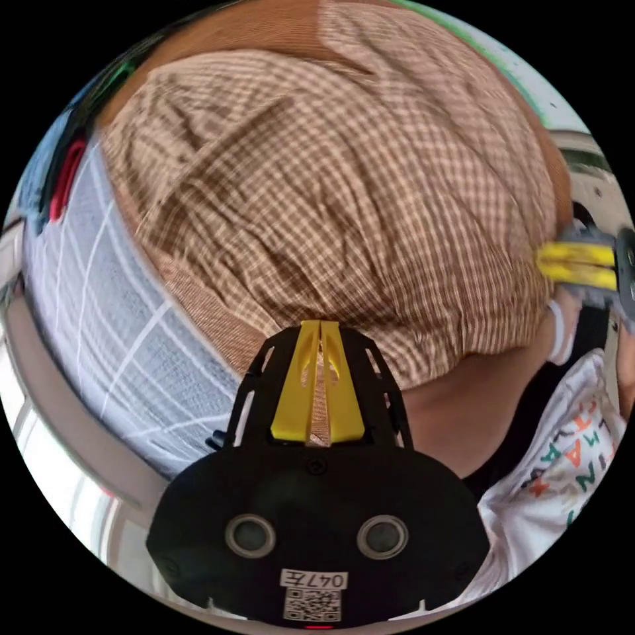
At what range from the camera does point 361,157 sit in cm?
15.3

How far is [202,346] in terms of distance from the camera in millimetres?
322

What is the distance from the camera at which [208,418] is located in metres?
0.460

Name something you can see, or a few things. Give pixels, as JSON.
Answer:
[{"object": "brown woven mat", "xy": [198, 297]}, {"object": "tan plaid pants", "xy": [344, 185]}]

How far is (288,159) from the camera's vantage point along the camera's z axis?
159 millimetres
